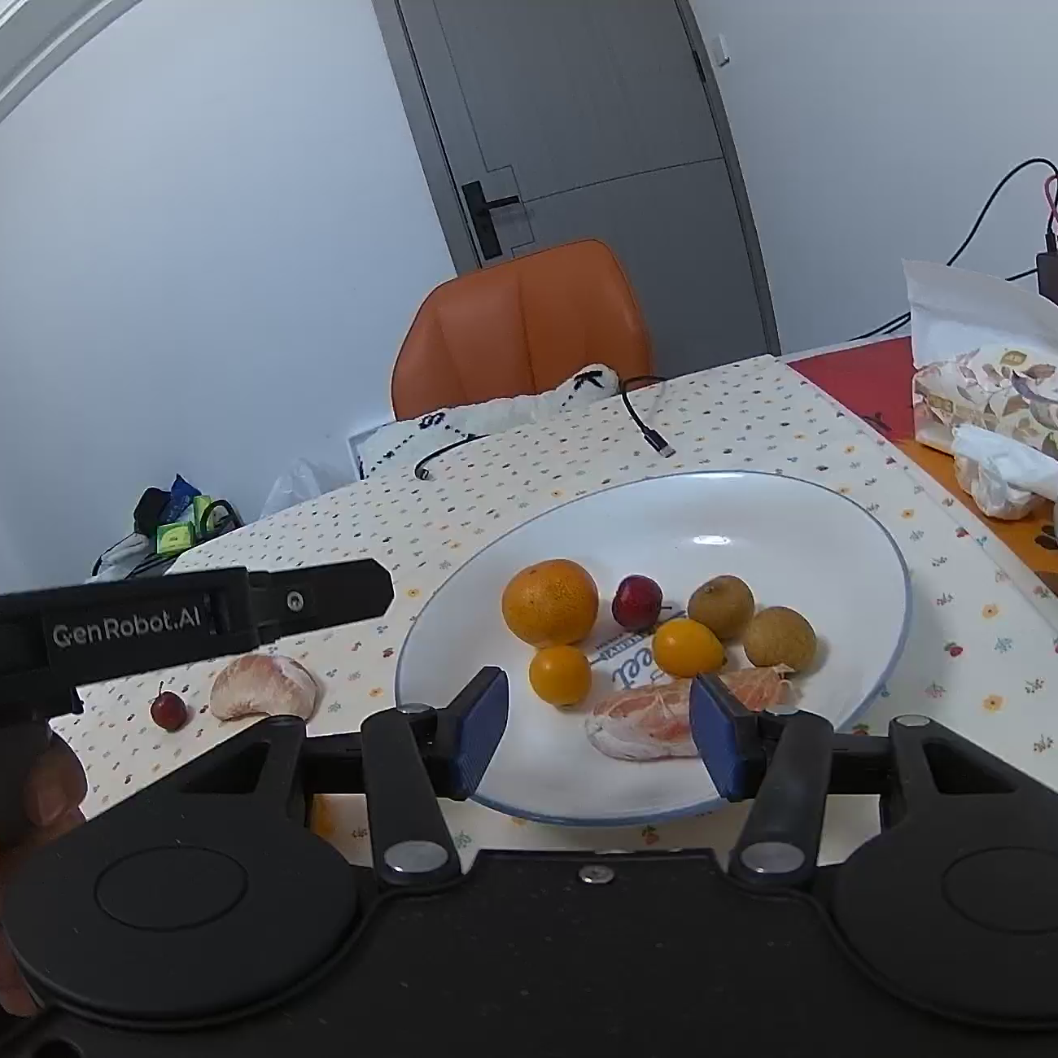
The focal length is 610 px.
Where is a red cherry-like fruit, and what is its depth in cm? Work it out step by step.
Position in the image: (636, 600)
Edge pixels: (628, 629), (646, 577)
Size in the image = √((646 - 628)² + (629 - 577)²) = 55 px
True size ≈ 2.4 cm
Depth = focal length × true size / size in the image = 610 × 2.4 / 55 = 26.6 cm
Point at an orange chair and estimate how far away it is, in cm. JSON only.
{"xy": [521, 325], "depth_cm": 98.8}
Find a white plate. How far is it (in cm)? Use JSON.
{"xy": [838, 535], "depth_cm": 24.6}
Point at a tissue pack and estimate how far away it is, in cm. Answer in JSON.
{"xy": [1017, 407], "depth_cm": 27.1}
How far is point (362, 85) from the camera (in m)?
1.302
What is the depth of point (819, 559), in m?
0.251
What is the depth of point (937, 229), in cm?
83.7
